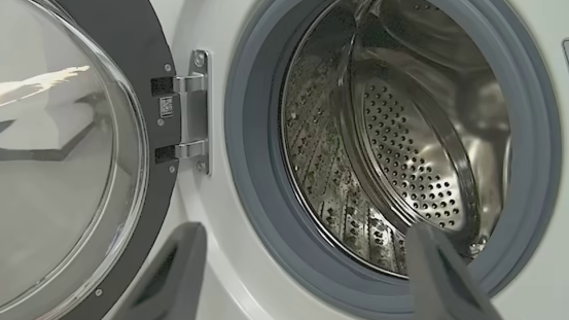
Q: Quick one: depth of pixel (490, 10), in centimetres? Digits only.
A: 35.9
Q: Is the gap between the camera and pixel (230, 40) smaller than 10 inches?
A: nope
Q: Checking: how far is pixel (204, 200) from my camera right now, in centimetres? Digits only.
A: 61.3
